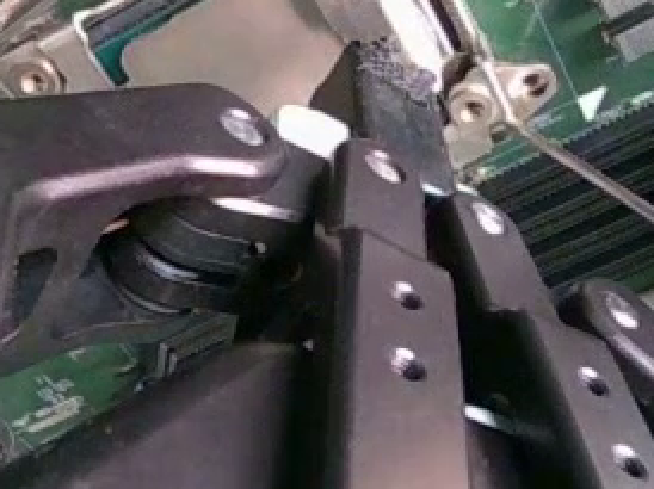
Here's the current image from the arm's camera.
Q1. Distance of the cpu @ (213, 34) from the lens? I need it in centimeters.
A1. 16.8 cm.

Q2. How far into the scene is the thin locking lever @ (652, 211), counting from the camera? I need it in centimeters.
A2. 20.1 cm.

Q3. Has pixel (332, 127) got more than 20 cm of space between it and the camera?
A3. Nope.

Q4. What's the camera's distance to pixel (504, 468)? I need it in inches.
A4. 3.5 in.

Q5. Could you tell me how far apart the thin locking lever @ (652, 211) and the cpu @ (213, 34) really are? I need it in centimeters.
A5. 10.0 cm.

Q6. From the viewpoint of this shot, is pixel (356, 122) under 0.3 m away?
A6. Yep.

